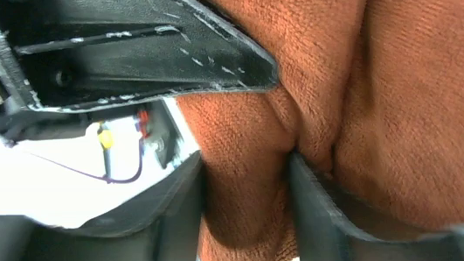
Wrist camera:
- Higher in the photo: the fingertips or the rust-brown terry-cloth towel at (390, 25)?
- In the photo, the rust-brown terry-cloth towel at (390, 25) appears higher than the fingertips.
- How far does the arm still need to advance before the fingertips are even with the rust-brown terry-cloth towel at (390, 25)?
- About 11 millimetres along the axis.
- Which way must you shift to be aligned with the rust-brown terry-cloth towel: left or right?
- The answer is right.
